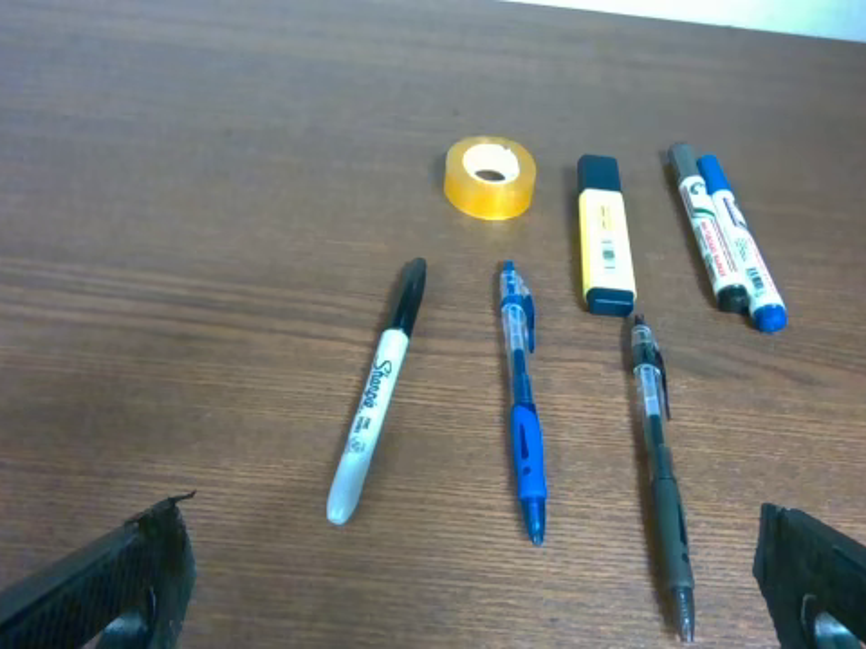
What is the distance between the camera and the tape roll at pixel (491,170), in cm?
approximately 34.6 cm

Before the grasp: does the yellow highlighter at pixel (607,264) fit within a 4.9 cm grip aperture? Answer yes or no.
yes

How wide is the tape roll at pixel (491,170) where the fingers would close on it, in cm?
approximately 5.1 cm

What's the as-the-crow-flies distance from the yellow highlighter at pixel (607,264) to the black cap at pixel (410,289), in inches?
approximately 4.0 in

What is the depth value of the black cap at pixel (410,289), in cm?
approximately 28.2 cm

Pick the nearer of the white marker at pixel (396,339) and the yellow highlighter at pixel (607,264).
the white marker

